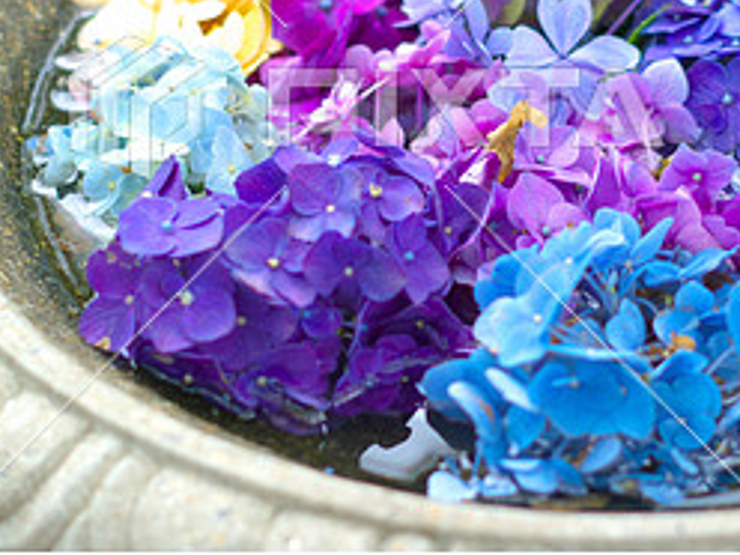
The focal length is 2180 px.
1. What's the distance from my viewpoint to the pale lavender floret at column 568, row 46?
73.1 cm.
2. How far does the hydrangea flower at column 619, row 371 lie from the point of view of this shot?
63.2 cm.
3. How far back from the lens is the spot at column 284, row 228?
66.7 cm.
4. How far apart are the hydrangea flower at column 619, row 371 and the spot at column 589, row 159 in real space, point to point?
9.6 cm.
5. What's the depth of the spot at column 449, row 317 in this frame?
68.2 cm.
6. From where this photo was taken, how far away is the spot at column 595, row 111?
72.2 cm.
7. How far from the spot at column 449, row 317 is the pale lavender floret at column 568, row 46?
10.8 cm.
